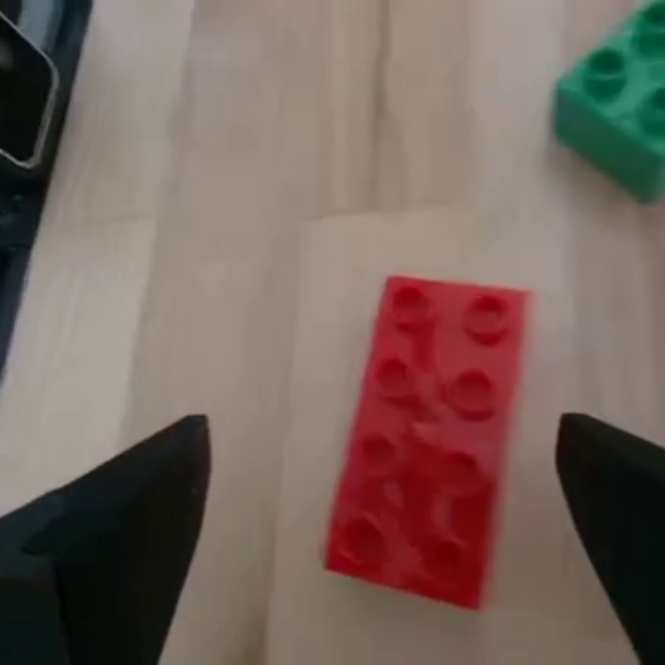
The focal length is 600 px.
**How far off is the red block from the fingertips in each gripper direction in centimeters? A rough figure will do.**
1 cm to the right, 0 cm down, 0 cm forward

